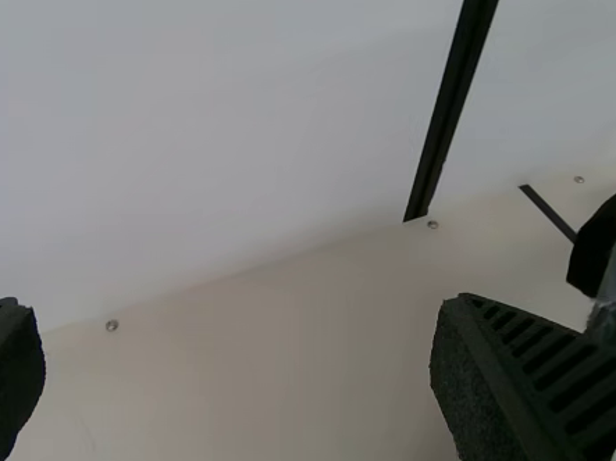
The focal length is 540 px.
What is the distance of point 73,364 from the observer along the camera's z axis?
1.929 feet

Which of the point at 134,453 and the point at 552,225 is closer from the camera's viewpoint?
the point at 134,453

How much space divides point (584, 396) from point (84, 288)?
58.3 cm

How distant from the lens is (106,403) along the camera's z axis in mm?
561

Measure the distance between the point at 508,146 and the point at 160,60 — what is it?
18.98 inches

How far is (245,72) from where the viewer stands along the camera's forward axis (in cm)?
48.9

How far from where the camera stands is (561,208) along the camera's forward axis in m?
0.803

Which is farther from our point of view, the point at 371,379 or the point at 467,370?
the point at 371,379

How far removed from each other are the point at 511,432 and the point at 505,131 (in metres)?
0.685

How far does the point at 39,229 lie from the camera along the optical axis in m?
0.506

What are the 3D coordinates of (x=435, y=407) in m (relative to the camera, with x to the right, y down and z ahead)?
(0.138, 0.192, 0.586)

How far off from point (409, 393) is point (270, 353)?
0.161 metres

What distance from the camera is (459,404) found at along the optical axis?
10.1 cm

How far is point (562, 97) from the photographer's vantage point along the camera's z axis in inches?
27.93

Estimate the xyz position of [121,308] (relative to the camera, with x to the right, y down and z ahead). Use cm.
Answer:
(-22.5, 9.5, 63.7)

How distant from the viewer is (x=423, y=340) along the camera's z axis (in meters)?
0.640

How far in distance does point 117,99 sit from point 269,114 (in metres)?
0.146

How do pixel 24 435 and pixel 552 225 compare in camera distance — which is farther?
pixel 552 225

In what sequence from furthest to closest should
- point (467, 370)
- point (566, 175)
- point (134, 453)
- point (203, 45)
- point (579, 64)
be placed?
point (566, 175) > point (579, 64) > point (134, 453) > point (203, 45) > point (467, 370)

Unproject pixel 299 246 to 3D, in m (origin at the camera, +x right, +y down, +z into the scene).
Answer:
(-0.011, 0.021, 0.701)

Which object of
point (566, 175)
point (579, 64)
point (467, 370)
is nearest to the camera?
point (467, 370)

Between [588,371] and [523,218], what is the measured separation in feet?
2.451

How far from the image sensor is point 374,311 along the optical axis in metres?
0.663
